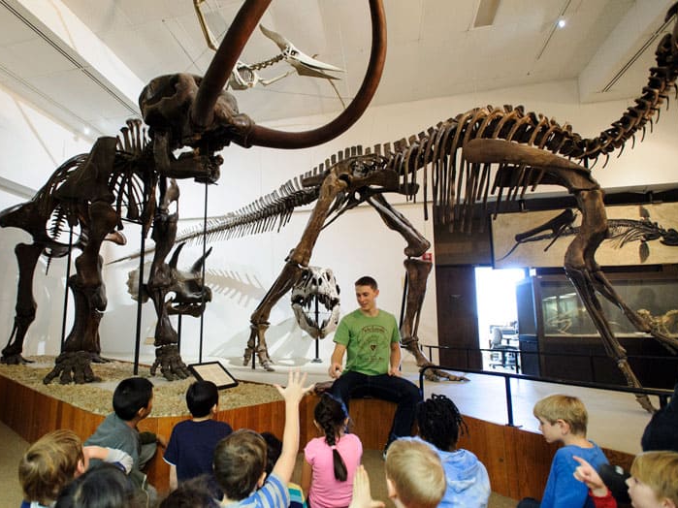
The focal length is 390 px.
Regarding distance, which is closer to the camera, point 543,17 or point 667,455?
point 667,455

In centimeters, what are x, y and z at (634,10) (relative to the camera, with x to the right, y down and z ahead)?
(398, -328, 526)

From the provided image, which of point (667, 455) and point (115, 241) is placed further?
point (115, 241)

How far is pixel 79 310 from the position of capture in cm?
378

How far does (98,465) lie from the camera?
1.02 metres

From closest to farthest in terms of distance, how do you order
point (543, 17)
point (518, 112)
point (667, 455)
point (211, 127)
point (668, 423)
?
point (667, 455) < point (668, 423) < point (211, 127) < point (518, 112) < point (543, 17)

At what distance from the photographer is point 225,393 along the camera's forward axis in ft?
10.8

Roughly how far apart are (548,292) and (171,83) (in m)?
6.31

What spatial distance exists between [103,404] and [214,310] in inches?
204

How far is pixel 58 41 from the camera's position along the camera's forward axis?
16.9 feet

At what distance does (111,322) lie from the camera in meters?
8.64

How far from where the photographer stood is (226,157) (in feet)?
27.3

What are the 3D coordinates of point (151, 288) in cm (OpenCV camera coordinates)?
(-185, 34, 388)

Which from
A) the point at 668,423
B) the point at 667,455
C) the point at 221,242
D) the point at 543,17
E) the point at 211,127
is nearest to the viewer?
the point at 667,455

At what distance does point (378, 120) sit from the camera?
761 cm

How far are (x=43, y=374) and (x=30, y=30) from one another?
168 inches

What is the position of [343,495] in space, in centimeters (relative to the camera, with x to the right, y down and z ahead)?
(2, 113, 182)

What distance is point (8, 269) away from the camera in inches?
256

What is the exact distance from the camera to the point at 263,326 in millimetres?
4661

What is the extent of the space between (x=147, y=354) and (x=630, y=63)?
33.4 ft

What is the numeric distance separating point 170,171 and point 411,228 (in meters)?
2.52

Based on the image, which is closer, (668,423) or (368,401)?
(668,423)

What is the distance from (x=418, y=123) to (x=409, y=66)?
115 centimetres
